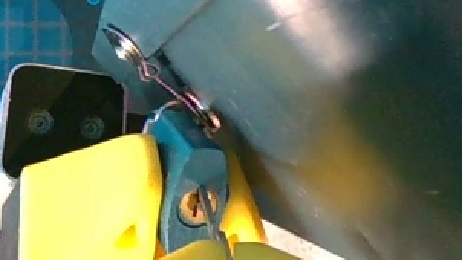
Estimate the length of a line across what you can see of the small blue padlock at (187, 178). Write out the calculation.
Actual size ≈ 1.2 cm
Opposite edges: (164, 181), (227, 175)
Apparent size = √((227 − 164)² + (181 − 175)²) = 63 px
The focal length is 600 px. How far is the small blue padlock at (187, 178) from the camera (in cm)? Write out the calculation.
Depth = focal length × actual size / apparent size = 600 × 1.2 / 63 = 11.4 cm
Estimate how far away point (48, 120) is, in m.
0.204
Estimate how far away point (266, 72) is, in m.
0.071
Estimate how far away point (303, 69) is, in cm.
6.4
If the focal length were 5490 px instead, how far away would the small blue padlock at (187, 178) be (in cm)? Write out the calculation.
Depth = focal length × actual size / apparent size = 5490 × 1.2 / 63 = 104.6 cm
